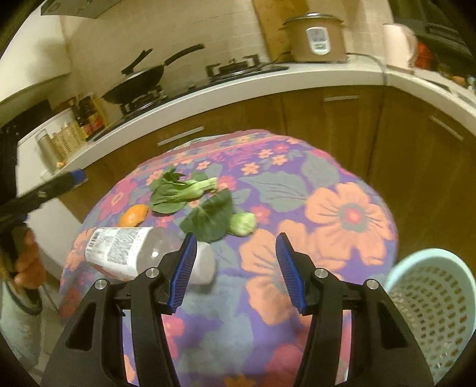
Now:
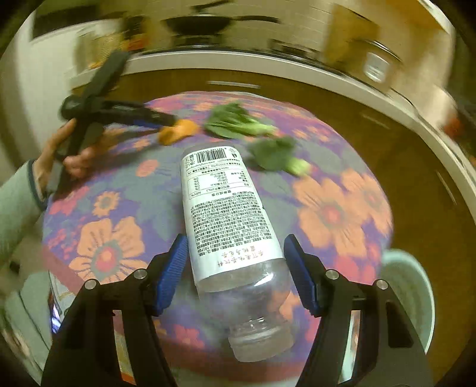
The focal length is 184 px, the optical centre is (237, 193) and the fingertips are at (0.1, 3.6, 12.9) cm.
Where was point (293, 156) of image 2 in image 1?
[234, 211]
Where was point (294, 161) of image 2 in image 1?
[235, 219]
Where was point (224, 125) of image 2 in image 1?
[165, 200]
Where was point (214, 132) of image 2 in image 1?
[157, 211]
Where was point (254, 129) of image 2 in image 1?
[194, 192]
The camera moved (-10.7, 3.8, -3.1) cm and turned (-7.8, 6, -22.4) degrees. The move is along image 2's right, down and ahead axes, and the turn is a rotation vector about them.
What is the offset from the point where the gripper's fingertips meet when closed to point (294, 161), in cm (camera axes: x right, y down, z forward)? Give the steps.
In image 1: (235, 219)
Lens distortion: small
With the camera's turn undone = (235, 219) rotated by (7.8, -6, 22.4) degrees = (211, 188)
Parallax in x = 211 - 294 = -83 px
Pixels from centre = 211 - 237 = -26 px
Depth = (focal length * move right - pixels from centre * move ahead) / parallax = (184 * (-10.7) - (-26) * (-3.1)) / (-83) = (-1968.8 - 80.6) / (-83) = -2049.4 / (-83) = 24.7 cm
Right of the camera: about 7.9 cm
Down from the camera: about -4.5 cm
From the fingertips = (right, down, depth) - fingertips = (7.9, -4.5, 24.7) - (0.1, 3.6, 12.9) = (7.8, -8.1, 11.8) cm
If I closed now, would that point be between the fingertips? no
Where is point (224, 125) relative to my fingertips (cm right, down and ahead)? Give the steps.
In image 1: (165, 200)
Lens distortion: small
With the camera's turn undone = (165, 200) rotated by (7.8, -6, 22.4) degrees = (149, 142)
Parallax in x = 149 - 224 = -75 px
Pixels from centre = 149 - 237 = -88 px
Depth = (focal length * move right - pixels from centre * move ahead) / parallax = (184 * (-10.7) - (-88) * (-3.1)) / (-75) = (-1968.8 - 272.8) / (-75) = -2241.6 / (-75) = 29.9 cm
Right of the camera: about -2.3 cm
Down from the camera: about -11.7 cm
From the fingertips = (right, down, depth) - fingertips = (-2.3, -11.7, 29.9) - (0.1, 3.6, 12.9) = (-2.4, -15.3, 17.0) cm
If I closed now, would that point be between the fingertips? no
